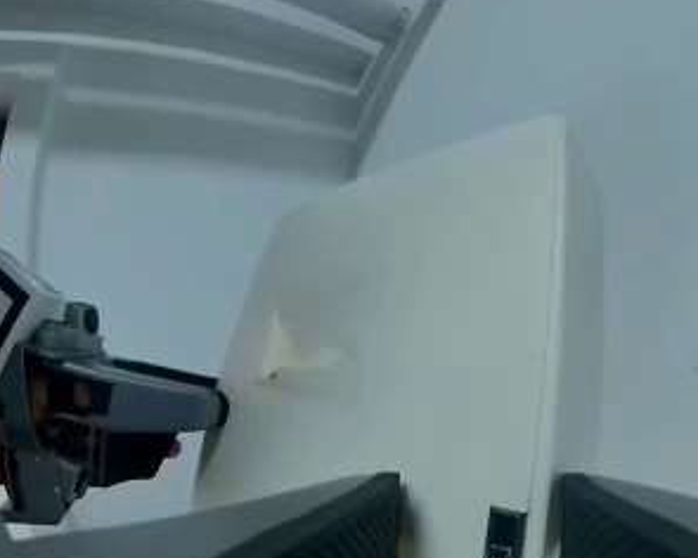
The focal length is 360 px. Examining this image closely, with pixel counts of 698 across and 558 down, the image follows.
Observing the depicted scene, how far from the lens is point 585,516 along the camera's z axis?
0.228 feet

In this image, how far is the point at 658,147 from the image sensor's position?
365 mm

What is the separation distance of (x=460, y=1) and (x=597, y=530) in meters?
1.079

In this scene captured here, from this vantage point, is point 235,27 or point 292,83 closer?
point 235,27

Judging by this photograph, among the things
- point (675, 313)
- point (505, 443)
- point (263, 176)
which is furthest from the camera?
point (263, 176)

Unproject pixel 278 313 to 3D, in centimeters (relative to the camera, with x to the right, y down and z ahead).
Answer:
(-4.1, 1.9, 21.5)

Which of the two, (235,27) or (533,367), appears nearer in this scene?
(533,367)

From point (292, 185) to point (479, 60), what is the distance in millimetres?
682

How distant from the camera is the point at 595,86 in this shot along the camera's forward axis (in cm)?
45.5

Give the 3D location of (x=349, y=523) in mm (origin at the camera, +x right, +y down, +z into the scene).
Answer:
(-3, 61, 81)

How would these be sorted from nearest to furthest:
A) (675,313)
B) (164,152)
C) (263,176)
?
(675,313)
(164,152)
(263,176)

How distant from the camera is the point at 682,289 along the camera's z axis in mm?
339

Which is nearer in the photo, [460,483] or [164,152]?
[460,483]

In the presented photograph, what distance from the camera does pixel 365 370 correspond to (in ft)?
0.475

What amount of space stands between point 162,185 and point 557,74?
3.366ft

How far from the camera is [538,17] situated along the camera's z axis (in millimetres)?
556

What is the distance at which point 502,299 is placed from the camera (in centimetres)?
11.5

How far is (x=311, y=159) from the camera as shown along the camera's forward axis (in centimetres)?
120.4

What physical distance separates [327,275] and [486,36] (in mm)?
803

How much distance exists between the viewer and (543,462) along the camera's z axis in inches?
3.36

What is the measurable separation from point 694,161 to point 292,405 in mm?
547

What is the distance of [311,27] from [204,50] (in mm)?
339

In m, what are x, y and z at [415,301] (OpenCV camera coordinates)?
(0.025, 0.009, 0.139)
